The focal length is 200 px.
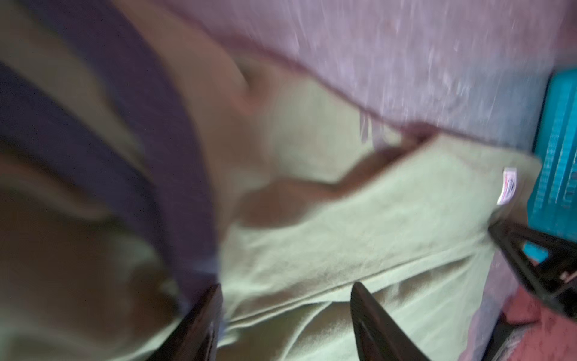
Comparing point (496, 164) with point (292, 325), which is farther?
point (496, 164)

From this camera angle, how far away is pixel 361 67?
0.435ft

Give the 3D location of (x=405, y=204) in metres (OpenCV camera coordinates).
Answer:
(0.101, 0.020, 0.170)

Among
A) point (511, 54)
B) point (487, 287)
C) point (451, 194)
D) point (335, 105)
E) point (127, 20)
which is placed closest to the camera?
point (127, 20)

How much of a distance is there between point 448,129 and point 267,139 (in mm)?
188

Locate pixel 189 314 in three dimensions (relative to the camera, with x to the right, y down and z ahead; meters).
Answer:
(-0.035, 0.046, 0.074)

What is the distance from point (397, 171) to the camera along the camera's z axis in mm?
156

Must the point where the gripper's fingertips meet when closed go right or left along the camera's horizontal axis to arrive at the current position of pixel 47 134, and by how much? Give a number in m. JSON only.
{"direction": "left", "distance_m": 0.085}

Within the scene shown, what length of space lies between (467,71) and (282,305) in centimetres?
25.5

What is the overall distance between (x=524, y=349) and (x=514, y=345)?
0.094m

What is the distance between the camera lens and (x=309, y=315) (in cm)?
14.8

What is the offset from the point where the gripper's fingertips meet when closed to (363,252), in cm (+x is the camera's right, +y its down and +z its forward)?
(6.0, 0.2, 6.2)

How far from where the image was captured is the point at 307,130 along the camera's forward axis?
12.0 cm

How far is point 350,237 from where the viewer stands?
147mm

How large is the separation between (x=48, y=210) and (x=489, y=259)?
489mm

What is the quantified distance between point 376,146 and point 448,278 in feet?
0.692

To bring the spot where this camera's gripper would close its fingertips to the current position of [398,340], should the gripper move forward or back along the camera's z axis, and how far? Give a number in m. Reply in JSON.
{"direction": "back", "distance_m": 0.032}

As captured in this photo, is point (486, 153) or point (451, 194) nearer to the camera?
point (451, 194)

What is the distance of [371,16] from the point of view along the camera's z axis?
0.425ft

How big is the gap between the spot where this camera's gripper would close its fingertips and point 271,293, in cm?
4.2

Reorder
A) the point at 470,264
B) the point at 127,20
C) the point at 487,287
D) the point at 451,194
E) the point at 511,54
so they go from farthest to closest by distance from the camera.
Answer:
the point at 487,287
the point at 470,264
the point at 511,54
the point at 451,194
the point at 127,20

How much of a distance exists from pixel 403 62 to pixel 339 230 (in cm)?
12.5

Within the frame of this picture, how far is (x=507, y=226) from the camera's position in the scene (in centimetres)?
26.0

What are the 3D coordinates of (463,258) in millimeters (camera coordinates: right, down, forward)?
(229, 95, 260)

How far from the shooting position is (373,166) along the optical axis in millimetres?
149

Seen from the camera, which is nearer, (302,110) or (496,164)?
(302,110)

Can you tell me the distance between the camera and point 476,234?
0.260m
